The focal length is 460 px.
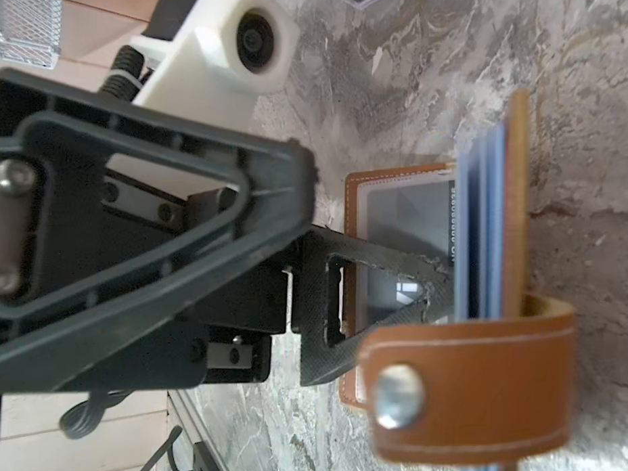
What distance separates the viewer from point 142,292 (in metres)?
0.097

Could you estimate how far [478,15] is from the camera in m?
0.170

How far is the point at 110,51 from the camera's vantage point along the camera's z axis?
2.261 ft

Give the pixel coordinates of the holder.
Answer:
[472,396]

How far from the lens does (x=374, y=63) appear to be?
0.777 feet

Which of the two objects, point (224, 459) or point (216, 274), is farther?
point (224, 459)

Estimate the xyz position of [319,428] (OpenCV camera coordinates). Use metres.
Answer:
(0.006, 0.115, 0.288)

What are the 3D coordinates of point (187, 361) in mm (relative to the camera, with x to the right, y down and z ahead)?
(-38, 38, 155)

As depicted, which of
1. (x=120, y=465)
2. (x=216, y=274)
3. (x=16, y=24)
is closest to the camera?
(x=216, y=274)

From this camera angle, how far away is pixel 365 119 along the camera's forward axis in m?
0.244

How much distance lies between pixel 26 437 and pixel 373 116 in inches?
27.45

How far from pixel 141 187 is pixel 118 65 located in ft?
0.188

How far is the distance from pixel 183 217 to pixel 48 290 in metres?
0.073

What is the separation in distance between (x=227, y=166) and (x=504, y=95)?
0.110 meters

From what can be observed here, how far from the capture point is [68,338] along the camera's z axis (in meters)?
0.100

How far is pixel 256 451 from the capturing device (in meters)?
0.390

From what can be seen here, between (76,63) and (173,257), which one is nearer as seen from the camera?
(173,257)

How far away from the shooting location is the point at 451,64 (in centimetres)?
18.4
